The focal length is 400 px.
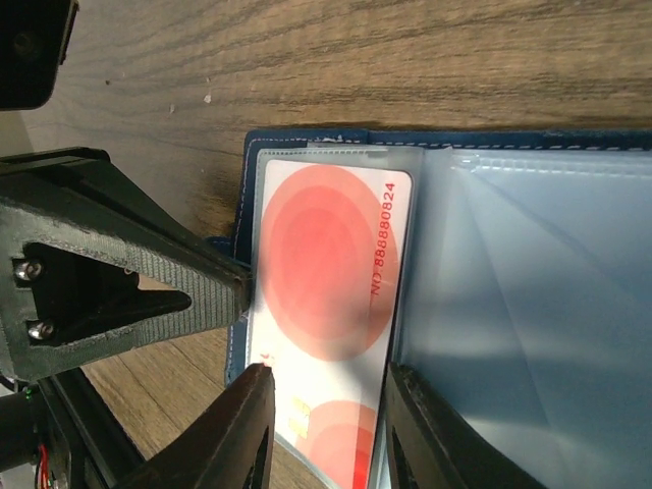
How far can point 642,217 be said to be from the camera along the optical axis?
0.203 feet

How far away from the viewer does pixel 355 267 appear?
100mm

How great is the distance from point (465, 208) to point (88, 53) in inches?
11.79

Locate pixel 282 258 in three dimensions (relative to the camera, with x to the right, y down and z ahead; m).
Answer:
(-0.012, 0.004, 0.119)

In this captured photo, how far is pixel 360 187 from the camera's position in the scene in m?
0.10

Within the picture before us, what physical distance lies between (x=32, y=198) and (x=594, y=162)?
138 millimetres

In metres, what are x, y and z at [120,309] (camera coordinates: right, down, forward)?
(-0.073, 0.023, 0.142)

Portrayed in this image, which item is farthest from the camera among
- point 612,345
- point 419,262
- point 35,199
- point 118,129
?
point 118,129

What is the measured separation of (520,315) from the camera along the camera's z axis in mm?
76

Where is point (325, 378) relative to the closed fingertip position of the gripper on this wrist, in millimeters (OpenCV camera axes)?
(-1, 3, 14)

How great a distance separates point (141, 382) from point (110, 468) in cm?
9.6

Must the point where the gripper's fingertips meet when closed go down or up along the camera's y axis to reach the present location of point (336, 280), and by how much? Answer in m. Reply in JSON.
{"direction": "up", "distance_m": 0.025}

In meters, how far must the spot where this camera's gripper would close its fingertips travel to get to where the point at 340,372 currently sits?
0.01

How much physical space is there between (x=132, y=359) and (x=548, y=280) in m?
0.23

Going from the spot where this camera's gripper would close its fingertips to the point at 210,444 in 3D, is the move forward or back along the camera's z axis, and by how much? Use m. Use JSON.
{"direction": "back", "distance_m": 0.036}

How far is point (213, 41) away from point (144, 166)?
84mm

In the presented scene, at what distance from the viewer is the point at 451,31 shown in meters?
0.09

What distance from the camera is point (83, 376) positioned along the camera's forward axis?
0.33 meters

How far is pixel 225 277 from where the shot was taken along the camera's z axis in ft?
0.41

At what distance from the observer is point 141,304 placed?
0.465 ft

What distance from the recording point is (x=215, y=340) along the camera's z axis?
6.71 inches

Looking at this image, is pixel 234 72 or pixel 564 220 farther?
pixel 234 72

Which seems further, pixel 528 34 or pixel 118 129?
pixel 118 129

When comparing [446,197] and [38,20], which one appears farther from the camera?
[38,20]

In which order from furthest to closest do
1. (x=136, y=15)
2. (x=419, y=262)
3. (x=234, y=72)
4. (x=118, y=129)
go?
(x=118, y=129) → (x=136, y=15) → (x=234, y=72) → (x=419, y=262)

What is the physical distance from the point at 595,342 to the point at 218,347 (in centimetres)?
14.0

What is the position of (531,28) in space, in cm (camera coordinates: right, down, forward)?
(4.3, -4.5, 8.2)
